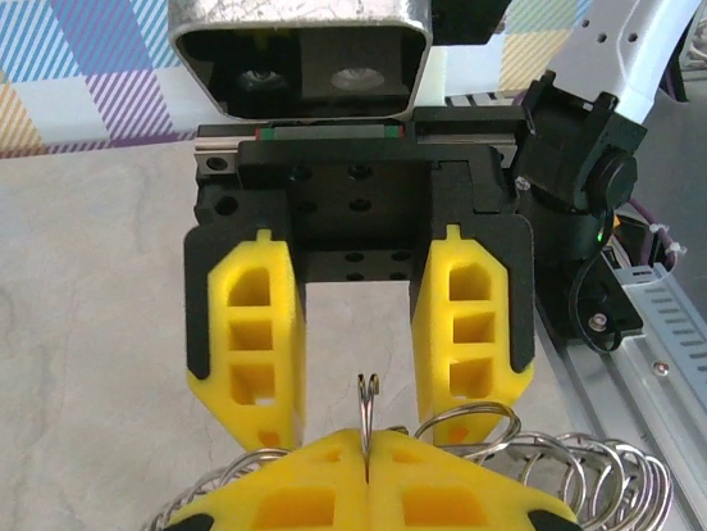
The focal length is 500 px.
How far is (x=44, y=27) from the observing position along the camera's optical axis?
58.7cm

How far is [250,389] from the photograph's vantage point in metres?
0.126

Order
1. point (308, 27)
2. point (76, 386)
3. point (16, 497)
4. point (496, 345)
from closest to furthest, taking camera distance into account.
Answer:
point (308, 27), point (496, 345), point (16, 497), point (76, 386)

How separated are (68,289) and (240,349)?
403 millimetres

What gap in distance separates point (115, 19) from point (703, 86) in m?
0.738

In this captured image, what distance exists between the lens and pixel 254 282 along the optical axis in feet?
0.416

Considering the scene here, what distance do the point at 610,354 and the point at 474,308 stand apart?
296 millimetres

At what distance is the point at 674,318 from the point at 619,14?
22.8cm

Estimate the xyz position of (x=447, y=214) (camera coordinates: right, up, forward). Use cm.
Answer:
(2.4, 1.3, 12.7)

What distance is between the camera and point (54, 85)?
632 mm

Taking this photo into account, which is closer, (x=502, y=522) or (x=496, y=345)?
(x=502, y=522)

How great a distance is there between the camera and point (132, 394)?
1.219 ft

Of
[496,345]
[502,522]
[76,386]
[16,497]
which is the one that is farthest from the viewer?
[76,386]

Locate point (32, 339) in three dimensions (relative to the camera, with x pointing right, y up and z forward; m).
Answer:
(-0.265, -0.061, 0.418)

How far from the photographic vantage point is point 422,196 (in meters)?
0.143

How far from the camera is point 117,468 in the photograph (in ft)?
1.085

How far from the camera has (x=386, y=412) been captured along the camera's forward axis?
34.6 cm

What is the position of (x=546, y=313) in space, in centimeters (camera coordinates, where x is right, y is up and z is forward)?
(15.1, -3.8, 38.9)

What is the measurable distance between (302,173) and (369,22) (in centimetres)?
6.0

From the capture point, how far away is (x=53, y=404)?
370mm

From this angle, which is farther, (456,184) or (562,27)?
(562,27)

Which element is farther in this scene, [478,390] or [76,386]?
[76,386]

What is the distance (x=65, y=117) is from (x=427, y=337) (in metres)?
0.695
